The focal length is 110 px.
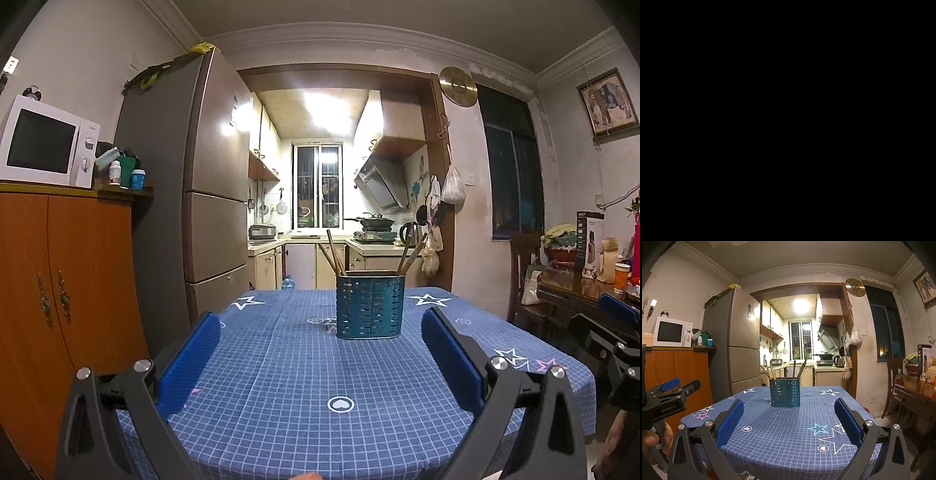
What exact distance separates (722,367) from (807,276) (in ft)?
5.899

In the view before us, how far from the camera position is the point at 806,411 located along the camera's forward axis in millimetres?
467

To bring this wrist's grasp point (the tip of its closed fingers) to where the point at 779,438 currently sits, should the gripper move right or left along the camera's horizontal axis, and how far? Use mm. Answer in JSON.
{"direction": "left", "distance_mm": 28}

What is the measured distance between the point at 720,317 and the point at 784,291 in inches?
45.15

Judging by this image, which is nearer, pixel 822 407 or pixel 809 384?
pixel 822 407

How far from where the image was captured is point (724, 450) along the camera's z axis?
206 millimetres

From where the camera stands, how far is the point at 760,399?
0.655 metres

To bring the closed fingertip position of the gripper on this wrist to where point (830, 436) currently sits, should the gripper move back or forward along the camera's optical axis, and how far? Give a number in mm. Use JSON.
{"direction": "forward", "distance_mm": 141}

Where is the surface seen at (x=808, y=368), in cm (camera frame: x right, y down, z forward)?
(56.2, 6.0, 316.6)

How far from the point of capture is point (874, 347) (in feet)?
4.167

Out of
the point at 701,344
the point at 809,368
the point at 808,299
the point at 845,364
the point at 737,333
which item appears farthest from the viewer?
the point at 809,368

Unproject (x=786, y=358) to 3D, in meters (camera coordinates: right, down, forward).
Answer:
(-0.069, -0.259, 3.778)

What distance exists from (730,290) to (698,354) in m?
0.784

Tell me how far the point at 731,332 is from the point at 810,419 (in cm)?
100.1

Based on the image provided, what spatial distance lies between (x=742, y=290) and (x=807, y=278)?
3.465 feet

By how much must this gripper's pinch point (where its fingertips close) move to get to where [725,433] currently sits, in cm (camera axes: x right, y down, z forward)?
(-5.3, 1.9, -5.9)

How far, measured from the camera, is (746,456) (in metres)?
0.198

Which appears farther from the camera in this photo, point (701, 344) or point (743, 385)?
point (743, 385)

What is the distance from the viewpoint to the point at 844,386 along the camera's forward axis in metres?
1.655

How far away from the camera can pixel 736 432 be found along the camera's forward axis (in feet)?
0.991

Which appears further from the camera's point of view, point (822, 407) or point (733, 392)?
point (733, 392)

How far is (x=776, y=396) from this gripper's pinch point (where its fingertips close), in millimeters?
424

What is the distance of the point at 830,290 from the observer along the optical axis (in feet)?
4.792

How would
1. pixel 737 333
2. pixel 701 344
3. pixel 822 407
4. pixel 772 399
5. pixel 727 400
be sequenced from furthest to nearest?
pixel 737 333 → pixel 701 344 → pixel 727 400 → pixel 772 399 → pixel 822 407

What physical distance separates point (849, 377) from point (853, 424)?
5.205 feet

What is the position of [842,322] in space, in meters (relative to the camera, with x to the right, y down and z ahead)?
(0.991, -0.797, 1.816)

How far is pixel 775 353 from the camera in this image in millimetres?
3788
